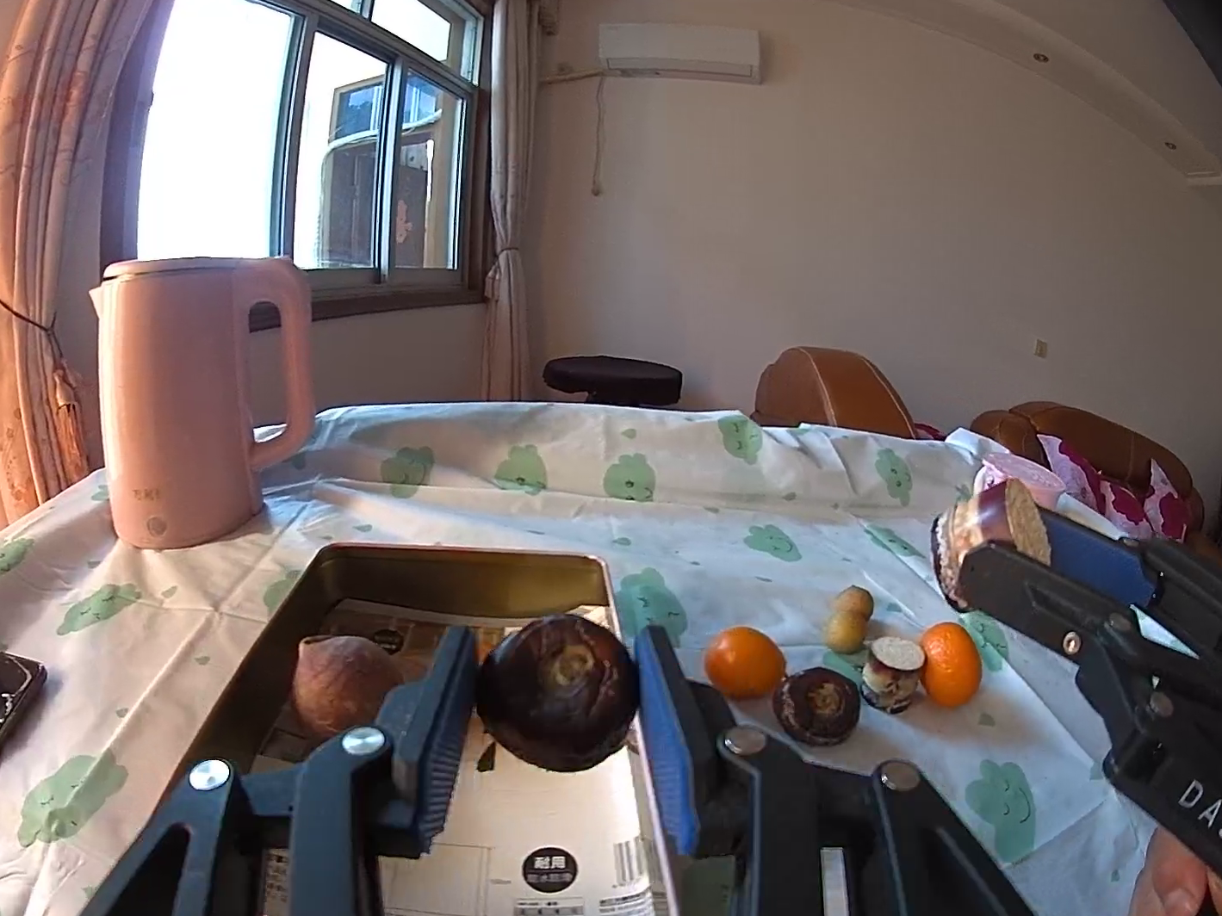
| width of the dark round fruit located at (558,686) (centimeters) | 3.5 |
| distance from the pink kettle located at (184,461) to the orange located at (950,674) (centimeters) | 49.9 |
